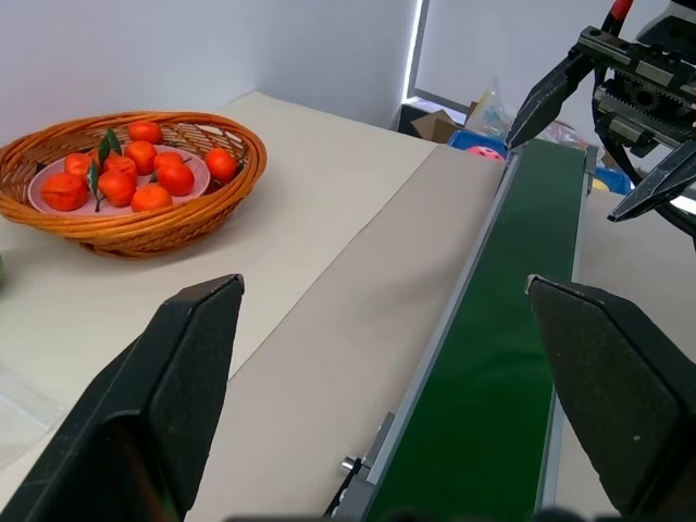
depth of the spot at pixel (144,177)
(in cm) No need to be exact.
49 centimetres

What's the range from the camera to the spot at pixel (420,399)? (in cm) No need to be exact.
24 centimetres

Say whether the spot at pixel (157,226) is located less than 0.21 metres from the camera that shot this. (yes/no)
no

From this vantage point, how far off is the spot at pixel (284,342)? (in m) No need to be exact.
0.37 metres

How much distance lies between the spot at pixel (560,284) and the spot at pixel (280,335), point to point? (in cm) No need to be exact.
31 centimetres

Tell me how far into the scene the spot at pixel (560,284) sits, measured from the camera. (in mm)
93 millimetres

